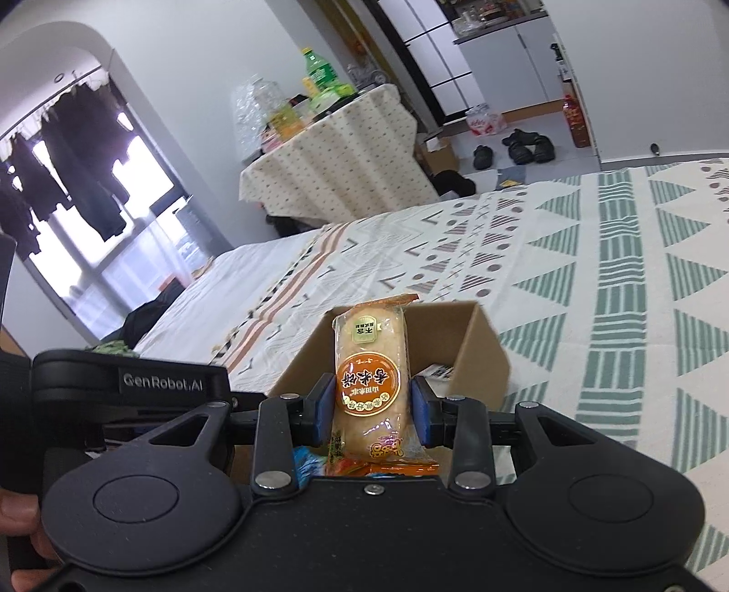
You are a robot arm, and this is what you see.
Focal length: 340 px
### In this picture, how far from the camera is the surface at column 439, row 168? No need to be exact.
The surface at column 439, row 168 sits about 73 inches away.

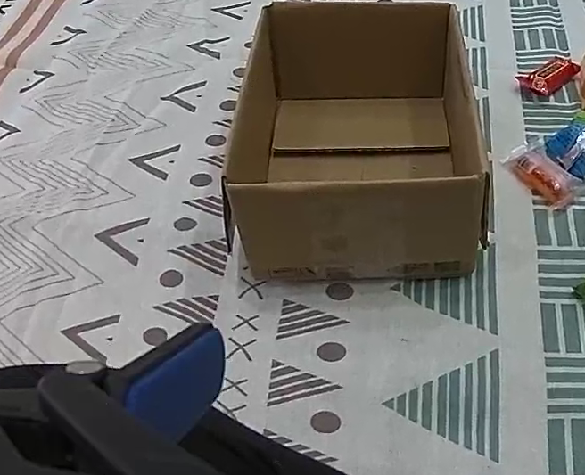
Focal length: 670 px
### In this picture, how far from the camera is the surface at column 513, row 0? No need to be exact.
The surface at column 513, row 0 sits about 25 inches away.

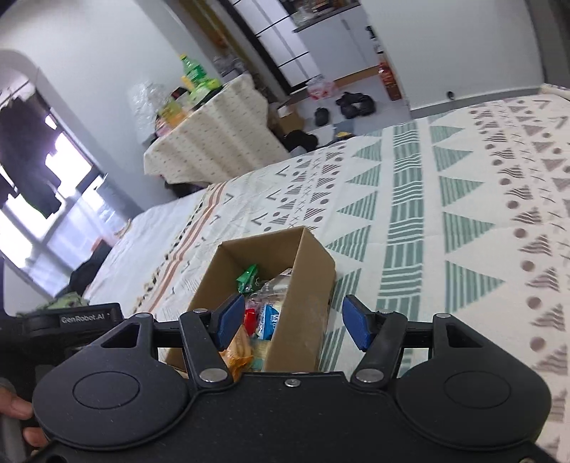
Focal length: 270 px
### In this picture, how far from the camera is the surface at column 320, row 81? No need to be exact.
The surface at column 320, row 81 sits about 87 inches away.

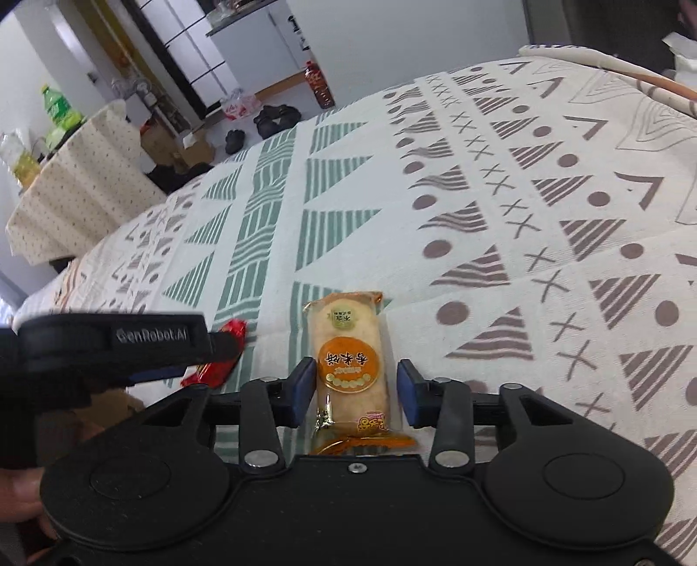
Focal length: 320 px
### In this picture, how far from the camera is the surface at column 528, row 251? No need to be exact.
The surface at column 528, row 251 sits about 7 inches away.

